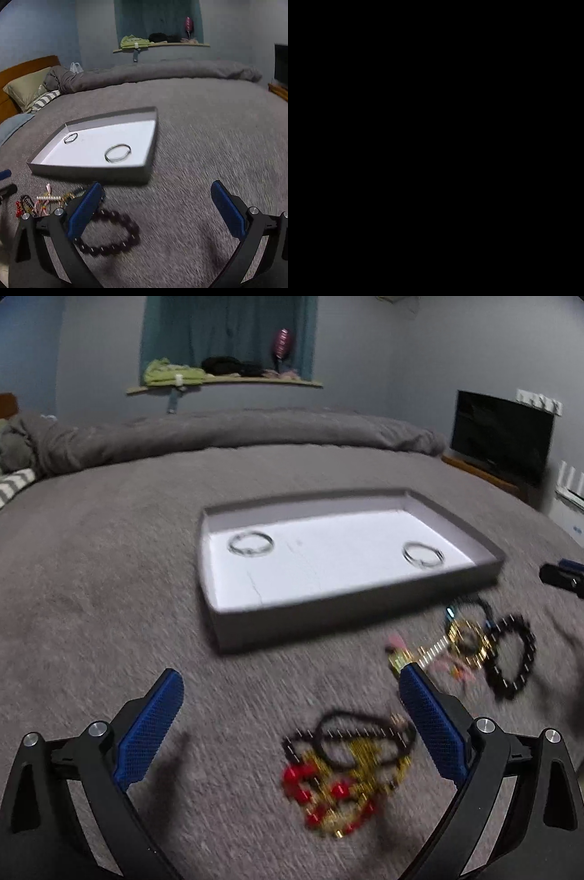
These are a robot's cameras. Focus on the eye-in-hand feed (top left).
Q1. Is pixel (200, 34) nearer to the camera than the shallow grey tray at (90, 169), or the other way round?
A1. It's the shallow grey tray at (90, 169).

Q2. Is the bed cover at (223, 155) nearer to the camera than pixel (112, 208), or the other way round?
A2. It's pixel (112, 208).

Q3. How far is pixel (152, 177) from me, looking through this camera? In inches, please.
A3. 7.1 in from the camera.

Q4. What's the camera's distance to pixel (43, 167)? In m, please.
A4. The camera is 0.202 m from pixel (43, 167).

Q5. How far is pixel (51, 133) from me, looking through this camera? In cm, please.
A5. The camera is 40.7 cm from pixel (51, 133).

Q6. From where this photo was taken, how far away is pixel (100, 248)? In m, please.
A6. 0.122 m from the camera.

